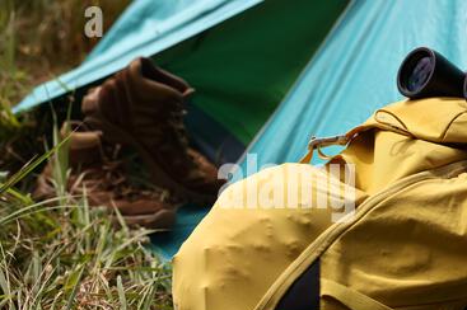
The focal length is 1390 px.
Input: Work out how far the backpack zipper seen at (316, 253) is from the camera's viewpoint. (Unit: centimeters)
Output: ~135.9 centimeters
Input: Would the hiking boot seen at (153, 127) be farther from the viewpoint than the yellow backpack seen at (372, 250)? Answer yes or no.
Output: yes
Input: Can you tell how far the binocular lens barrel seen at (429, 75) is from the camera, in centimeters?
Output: ~147.7 centimeters
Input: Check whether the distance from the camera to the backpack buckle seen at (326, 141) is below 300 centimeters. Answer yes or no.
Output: yes
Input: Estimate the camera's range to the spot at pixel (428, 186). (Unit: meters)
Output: ~1.383 meters
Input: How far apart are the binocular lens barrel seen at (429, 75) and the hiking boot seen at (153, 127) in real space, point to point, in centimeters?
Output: ~59.1 centimeters
